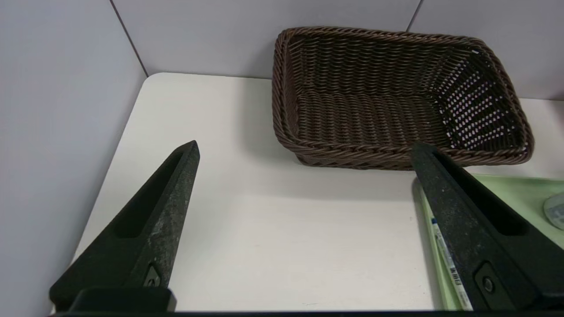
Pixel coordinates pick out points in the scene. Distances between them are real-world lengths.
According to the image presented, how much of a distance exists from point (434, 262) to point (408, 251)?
3.2 cm

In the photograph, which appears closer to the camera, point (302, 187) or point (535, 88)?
point (302, 187)

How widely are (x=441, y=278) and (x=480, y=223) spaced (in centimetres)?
31.1

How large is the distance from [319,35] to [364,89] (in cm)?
12.0

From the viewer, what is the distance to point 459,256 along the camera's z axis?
0.087 meters

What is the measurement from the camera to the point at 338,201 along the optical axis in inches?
14.85

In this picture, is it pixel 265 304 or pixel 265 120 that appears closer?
pixel 265 304

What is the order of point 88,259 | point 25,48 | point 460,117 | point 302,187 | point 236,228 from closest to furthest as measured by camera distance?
1. point 88,259
2. point 25,48
3. point 236,228
4. point 302,187
5. point 460,117

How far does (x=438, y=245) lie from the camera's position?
34.7 cm

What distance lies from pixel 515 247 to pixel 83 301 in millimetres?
98

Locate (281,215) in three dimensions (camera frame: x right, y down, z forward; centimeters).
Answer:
(0.3, 7.6, 36.4)

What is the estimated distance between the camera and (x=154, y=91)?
0.462 m

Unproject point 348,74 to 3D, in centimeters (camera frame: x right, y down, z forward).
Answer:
(10.6, -12.6, 43.5)

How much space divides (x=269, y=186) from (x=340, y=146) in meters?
0.123

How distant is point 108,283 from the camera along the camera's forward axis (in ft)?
0.197

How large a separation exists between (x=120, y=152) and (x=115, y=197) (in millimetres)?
68

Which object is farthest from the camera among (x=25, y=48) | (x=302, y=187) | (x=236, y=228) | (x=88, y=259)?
(x=302, y=187)

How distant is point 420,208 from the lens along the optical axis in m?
0.376

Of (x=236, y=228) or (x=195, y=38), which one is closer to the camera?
(x=236, y=228)

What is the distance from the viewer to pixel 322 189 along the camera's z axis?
1.262 ft

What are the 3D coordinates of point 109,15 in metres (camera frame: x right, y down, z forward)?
(-0.229, -0.191, 0.380)

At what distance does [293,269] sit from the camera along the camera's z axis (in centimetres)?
33.2

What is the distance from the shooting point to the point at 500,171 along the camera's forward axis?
41.1 cm
